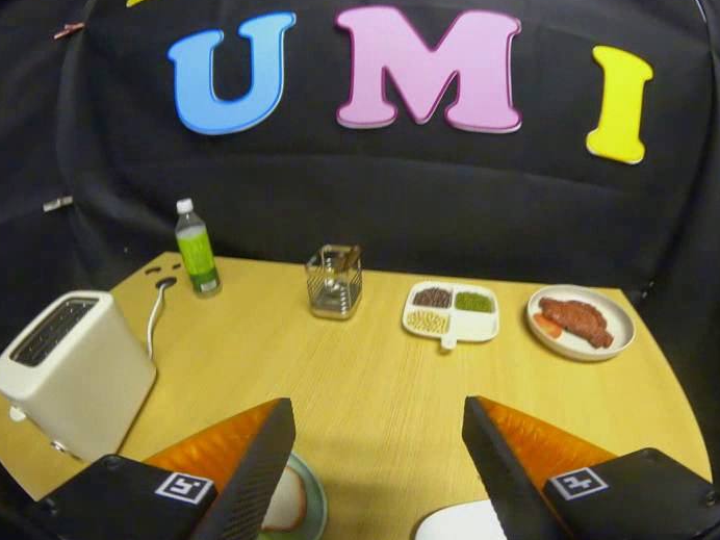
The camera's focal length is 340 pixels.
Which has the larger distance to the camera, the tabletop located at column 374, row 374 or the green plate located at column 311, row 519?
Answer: tabletop
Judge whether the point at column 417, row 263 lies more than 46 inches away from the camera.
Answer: no
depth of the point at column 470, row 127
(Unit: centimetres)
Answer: 57.8
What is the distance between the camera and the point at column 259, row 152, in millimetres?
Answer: 690
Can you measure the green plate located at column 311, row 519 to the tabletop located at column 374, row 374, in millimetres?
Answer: 245
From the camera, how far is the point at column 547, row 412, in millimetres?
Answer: 344
